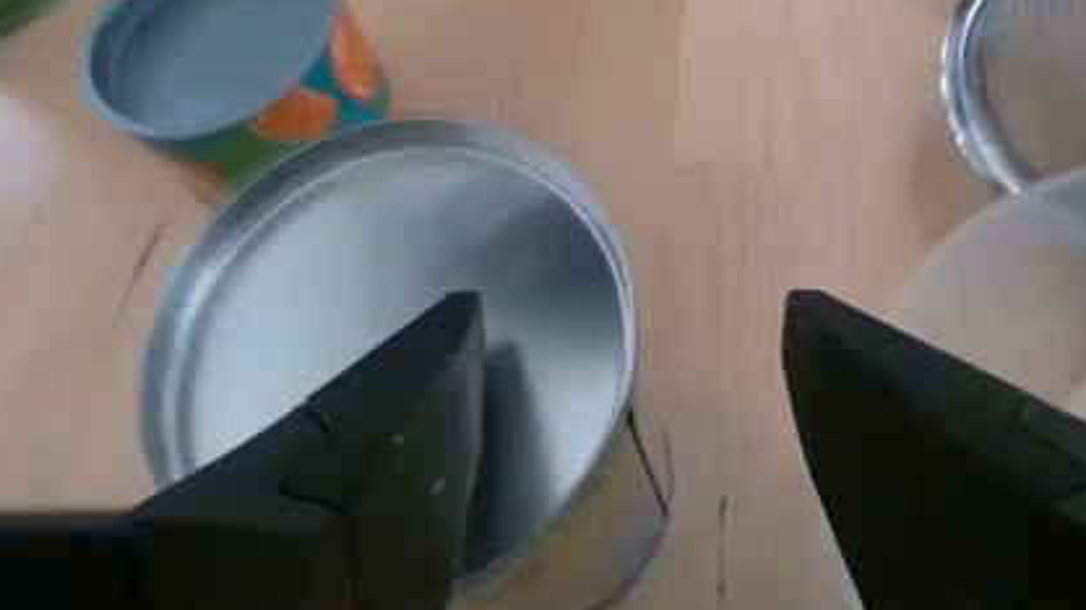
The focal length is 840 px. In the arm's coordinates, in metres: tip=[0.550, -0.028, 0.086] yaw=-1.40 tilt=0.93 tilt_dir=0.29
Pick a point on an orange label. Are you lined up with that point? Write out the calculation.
Orange label: at (220, 48)
Where the gripper would land if lowered straight down: (650, 341)
Error right in the picture ≈ -0.100 m
Error up in the picture ≈ 0.092 m
Picture right, in the arm's axes = (cos(yaw), sin(yaw)) = (cos(-1.40), sin(-1.40)) = (0.170, -0.985)
Picture up, in the arm's axes = (-sin(yaw), cos(yaw)) = (0.985, 0.170)
Move = error right * picture right + error up * picture up = -0.100 * (0.170, -0.985) + 0.092 * (0.985, 0.170) = (0.074, 0.114) m
Goal = tip + move = (0.550, -0.028) + (0.074, 0.114) = (0.624, 0.086) m
Length of the move = sqrt(0.074^2 + 0.114^2) = 0.136 m
Lined up (within 0.02 m)? 0.136 >= 0.02, so no
